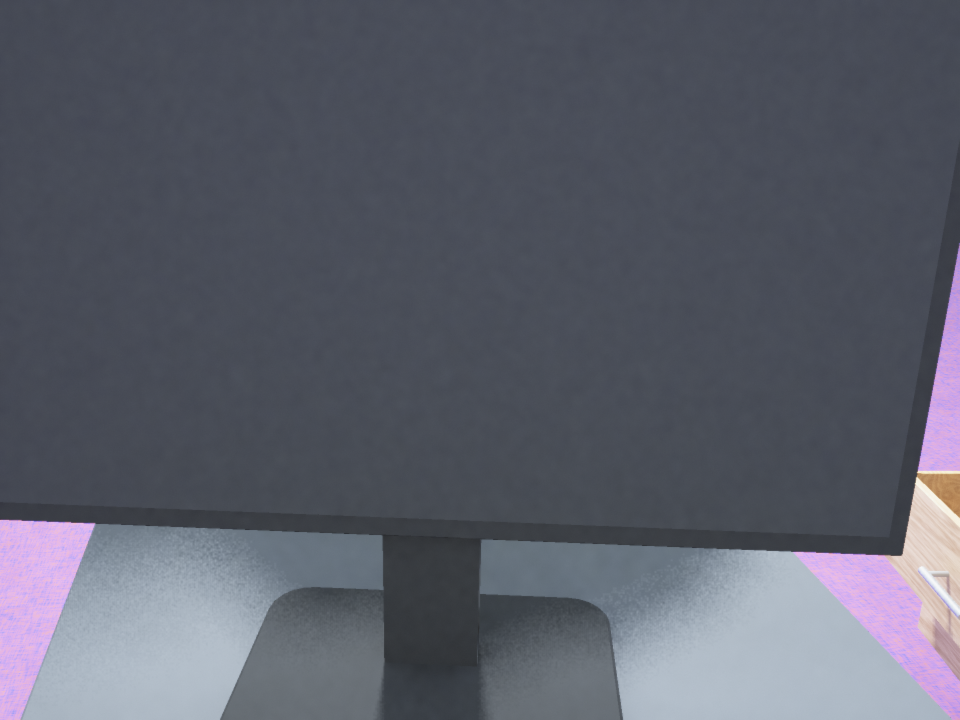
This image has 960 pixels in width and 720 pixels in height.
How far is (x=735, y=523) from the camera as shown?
0.526 metres

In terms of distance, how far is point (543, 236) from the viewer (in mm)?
480

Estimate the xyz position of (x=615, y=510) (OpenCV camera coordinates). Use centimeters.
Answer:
(7.3, 8.1, 52.6)

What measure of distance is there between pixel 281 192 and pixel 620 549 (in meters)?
0.391

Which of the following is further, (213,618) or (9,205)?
(213,618)

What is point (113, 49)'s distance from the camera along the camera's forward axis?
1.509 ft

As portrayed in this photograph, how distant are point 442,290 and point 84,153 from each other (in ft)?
0.614

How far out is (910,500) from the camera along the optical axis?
1.697 feet

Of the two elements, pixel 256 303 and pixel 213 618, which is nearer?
pixel 256 303

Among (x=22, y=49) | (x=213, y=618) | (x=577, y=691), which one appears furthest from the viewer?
(x=213, y=618)

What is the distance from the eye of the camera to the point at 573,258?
48.2cm

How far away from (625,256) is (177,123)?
22.7 centimetres

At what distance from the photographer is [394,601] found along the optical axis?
1.846 feet

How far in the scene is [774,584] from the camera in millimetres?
685

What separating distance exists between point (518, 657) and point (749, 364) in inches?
8.96

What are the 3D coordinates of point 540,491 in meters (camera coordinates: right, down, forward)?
(0.033, 0.071, 0.525)

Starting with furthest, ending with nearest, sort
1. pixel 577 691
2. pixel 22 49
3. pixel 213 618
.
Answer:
1. pixel 213 618
2. pixel 577 691
3. pixel 22 49

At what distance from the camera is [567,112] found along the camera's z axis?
0.460m

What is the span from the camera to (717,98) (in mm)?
455

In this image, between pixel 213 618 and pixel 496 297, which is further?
pixel 213 618

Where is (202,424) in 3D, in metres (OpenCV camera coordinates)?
(-0.148, 0.035, 0.521)

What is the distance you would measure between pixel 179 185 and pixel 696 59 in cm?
25.5

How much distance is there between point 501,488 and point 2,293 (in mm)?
279
